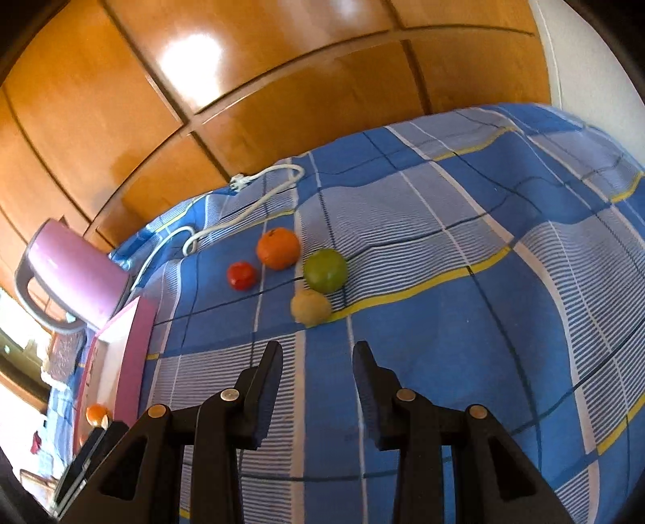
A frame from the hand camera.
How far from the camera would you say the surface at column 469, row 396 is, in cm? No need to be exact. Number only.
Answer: 10
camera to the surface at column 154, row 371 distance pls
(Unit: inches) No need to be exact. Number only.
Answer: 8
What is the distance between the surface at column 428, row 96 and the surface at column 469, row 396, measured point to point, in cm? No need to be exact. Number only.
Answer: 45
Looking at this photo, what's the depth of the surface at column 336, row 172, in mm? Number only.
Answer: 294
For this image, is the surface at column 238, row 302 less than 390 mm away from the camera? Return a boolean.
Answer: true
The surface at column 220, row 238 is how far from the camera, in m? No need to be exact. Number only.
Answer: 0.30
